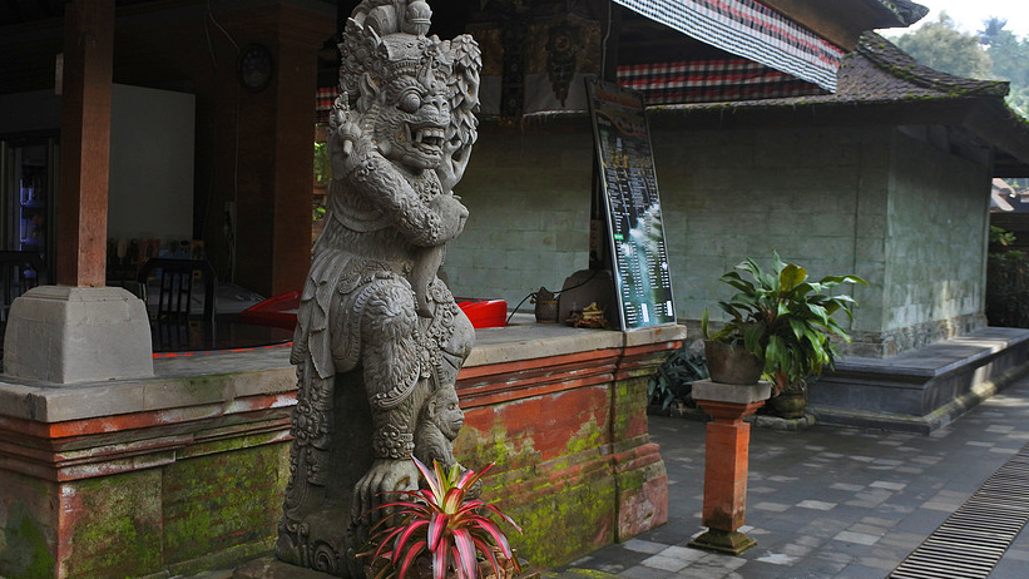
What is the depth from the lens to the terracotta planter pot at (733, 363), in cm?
503.5
